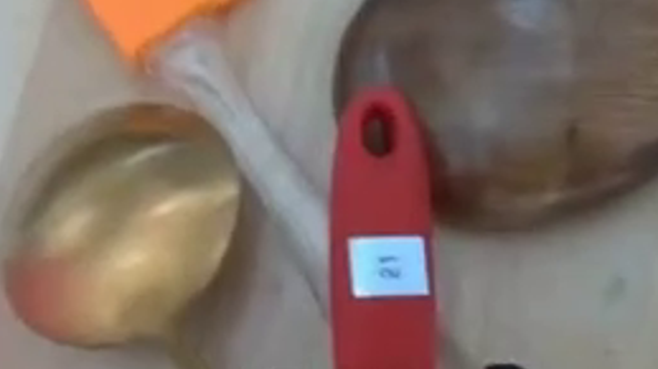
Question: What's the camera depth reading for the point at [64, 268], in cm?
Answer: The camera is 16.0 cm from the point at [64, 268].

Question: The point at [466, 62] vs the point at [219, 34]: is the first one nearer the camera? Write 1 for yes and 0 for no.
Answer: 1

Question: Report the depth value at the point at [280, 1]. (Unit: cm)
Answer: 18.0 cm.

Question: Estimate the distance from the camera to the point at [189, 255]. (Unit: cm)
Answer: Roughly 15.8 cm.

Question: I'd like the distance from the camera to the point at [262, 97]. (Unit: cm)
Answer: Looks like 17.5 cm.

